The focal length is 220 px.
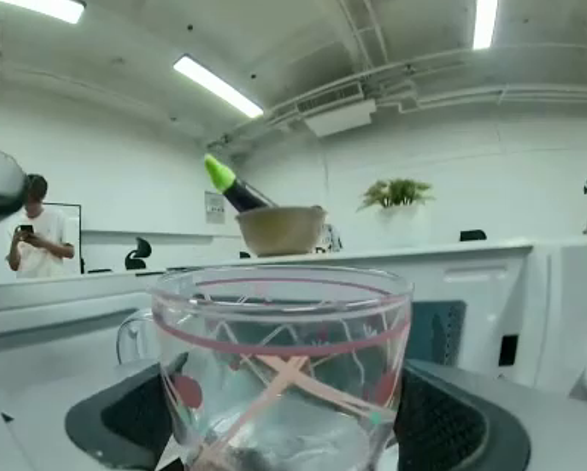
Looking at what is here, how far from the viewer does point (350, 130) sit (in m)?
3.471

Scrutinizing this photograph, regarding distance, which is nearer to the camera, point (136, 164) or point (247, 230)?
point (247, 230)

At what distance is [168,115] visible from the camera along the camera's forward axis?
268.1 centimetres

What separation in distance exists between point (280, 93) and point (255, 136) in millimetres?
827

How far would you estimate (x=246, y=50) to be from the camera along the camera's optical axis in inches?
92.96

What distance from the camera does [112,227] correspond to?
93.72 inches

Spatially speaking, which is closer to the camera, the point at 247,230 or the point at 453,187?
the point at 247,230

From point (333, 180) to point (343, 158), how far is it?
39.7 cm

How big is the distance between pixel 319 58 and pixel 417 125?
5.487ft

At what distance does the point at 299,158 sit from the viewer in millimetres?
3938

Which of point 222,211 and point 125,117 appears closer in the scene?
point 125,117

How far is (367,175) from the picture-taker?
10.927ft

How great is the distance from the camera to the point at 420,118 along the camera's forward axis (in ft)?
9.577

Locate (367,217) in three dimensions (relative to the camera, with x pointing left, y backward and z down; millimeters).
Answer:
(-1115, -3308, -288)

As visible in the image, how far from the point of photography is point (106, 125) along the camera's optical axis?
2328 millimetres

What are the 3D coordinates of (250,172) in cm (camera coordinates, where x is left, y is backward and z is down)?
(86.9, -448.4, -129.4)

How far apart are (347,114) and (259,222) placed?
3.278m

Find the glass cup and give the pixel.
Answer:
(283, 396)
